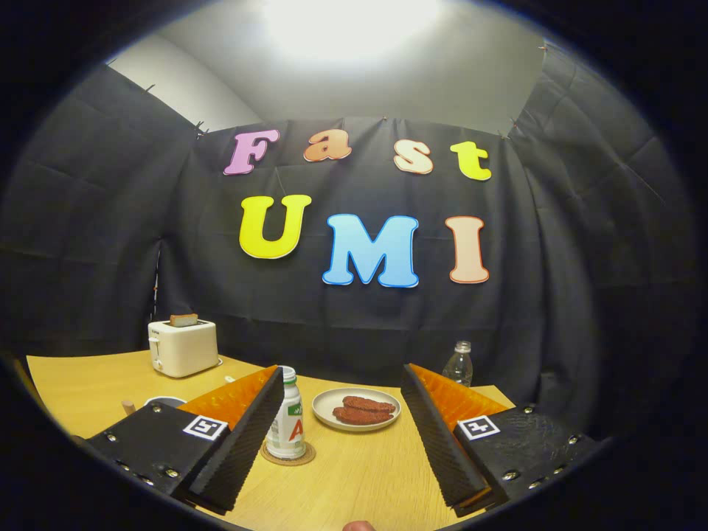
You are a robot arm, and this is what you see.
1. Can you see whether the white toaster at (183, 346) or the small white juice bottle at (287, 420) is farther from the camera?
white toaster
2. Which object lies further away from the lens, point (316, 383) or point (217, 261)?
point (217, 261)
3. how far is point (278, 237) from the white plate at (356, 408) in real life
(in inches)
30.2
